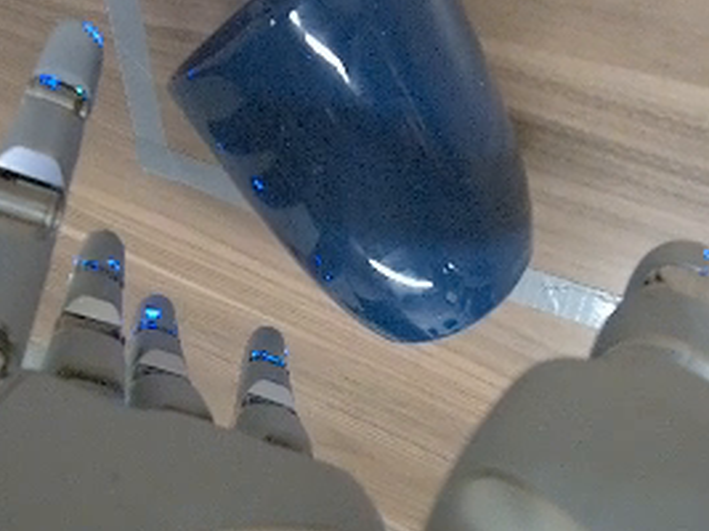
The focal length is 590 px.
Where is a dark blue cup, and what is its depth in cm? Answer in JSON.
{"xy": [335, 96], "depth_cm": 14.9}
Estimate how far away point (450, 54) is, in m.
0.158
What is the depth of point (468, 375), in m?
0.294
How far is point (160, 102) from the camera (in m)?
0.278
